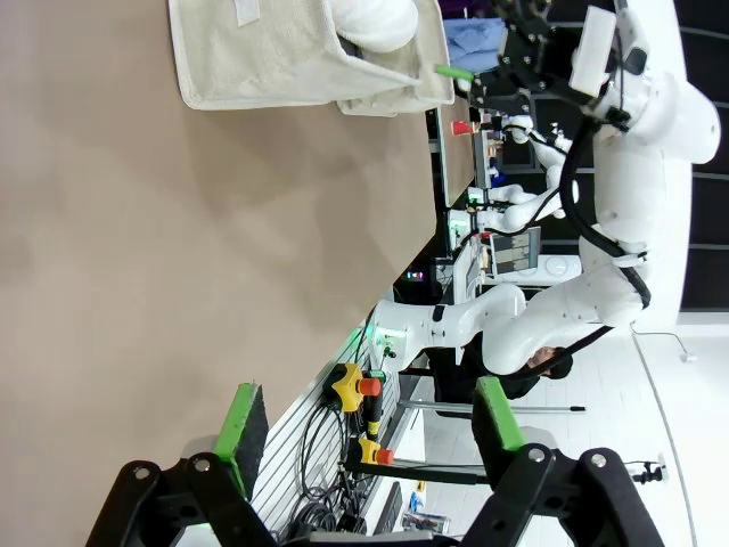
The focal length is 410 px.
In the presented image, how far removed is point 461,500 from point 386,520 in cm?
147.9

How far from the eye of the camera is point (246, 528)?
0.08m

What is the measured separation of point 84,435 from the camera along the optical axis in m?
0.21

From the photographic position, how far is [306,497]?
28.71 inches

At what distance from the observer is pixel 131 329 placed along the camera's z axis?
0.828 ft

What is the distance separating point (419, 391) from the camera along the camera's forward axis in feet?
10.59

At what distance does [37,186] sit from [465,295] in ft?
7.92

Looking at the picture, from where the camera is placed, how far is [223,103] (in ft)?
1.07

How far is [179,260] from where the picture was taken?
0.973 feet

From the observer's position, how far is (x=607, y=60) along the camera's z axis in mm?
273

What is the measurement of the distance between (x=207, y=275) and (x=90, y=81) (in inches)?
7.16

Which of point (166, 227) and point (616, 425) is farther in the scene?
point (616, 425)

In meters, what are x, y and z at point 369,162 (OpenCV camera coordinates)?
(0.010, -0.196, 0.670)

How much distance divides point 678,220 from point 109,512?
4.38m

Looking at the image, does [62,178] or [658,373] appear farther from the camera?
[658,373]

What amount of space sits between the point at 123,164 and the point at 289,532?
2.300ft

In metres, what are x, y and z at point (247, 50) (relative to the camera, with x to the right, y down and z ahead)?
(-0.084, -0.166, 0.259)

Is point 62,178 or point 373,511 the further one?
point 373,511

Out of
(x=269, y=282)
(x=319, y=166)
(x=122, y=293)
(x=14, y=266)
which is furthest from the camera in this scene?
(x=319, y=166)

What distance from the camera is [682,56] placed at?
2657 mm

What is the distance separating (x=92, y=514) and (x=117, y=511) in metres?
0.20

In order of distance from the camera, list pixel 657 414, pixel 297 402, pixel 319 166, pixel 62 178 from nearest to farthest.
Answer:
pixel 62 178, pixel 319 166, pixel 297 402, pixel 657 414

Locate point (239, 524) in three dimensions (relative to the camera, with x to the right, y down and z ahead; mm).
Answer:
(-27, 54, 78)
